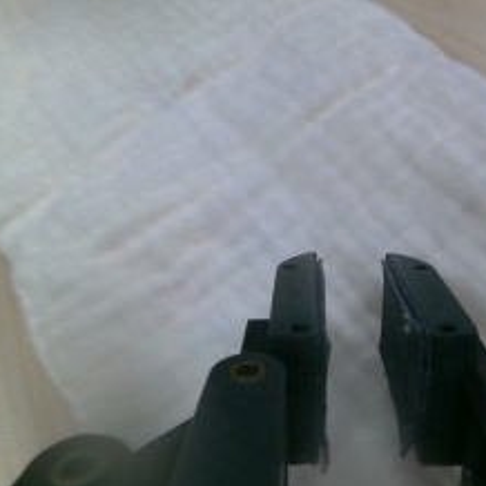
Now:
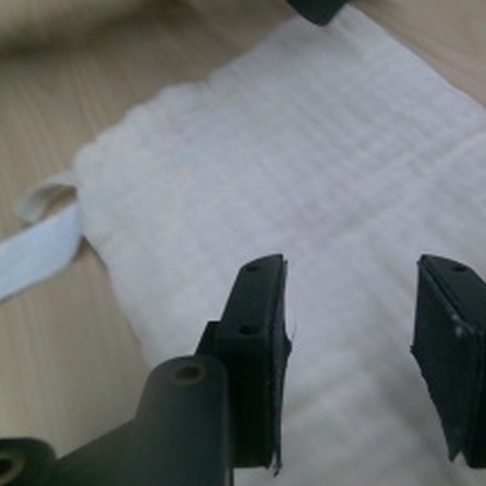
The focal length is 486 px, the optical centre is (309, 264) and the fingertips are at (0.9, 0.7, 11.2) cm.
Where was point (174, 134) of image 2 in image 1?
[26, 17]
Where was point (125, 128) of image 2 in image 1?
out of view
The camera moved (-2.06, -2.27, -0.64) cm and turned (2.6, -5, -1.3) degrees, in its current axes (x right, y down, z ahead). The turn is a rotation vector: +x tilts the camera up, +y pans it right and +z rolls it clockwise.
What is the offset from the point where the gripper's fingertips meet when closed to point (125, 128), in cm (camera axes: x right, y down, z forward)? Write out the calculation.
Same point in image 1: out of view, so can't triangulate
Depth by eye ≈ 22.8 cm
Right of the camera = (x - centre x) × depth / focal length = (125 - 309) × 22.8 / 486 = -8.6 cm
Down from the camera = (y - centre y) × depth / focal length = (128 - 264) × 22.8 / 486 = -6.4 cm
From the fingertips = (right, down, depth) - fingertips = (-8.6, -6.4, 22.8) - (0.9, 0.7, 11.2) = (-9.5, -7.1, 11.6) cm
If I closed now, would that point be between the fingertips? no
